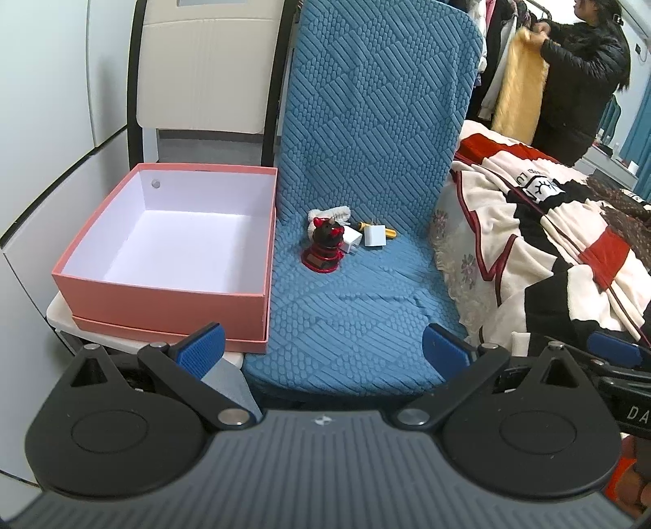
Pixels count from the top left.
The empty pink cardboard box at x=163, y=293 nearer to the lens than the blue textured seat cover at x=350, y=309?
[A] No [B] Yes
B
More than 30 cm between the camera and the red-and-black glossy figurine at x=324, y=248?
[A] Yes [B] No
A
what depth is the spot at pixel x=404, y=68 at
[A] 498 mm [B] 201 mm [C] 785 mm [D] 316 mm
A
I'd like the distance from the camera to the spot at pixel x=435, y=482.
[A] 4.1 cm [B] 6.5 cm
A
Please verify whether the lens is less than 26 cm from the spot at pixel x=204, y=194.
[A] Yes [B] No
B
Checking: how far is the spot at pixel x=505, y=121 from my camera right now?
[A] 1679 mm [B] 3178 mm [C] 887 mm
C
